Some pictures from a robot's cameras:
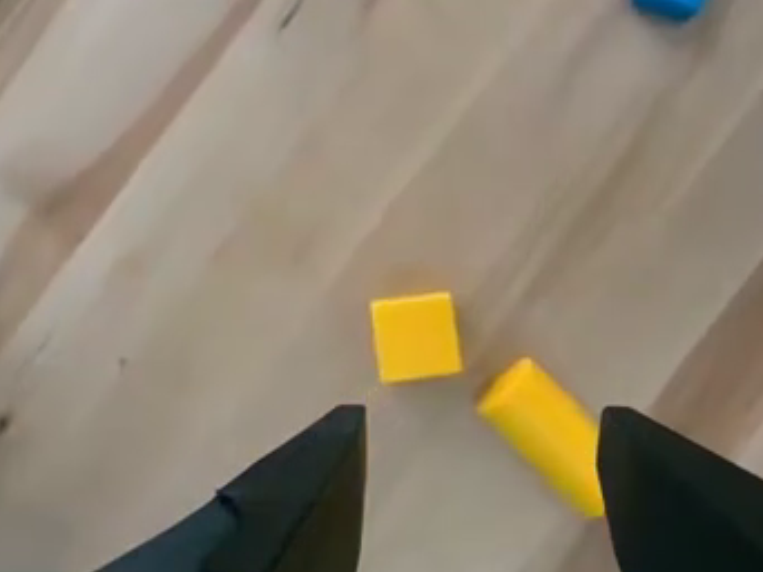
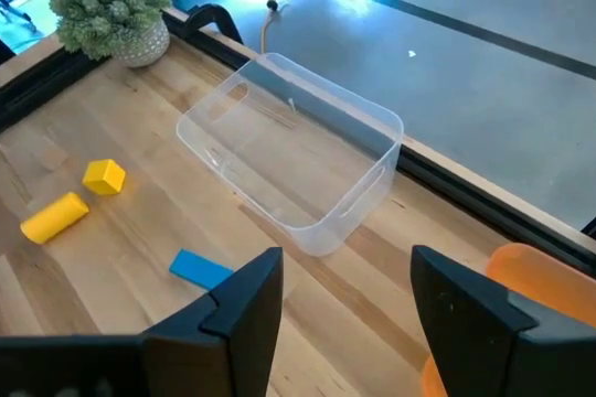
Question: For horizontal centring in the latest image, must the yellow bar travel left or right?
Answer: right

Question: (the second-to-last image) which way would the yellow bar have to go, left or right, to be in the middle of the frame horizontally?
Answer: left

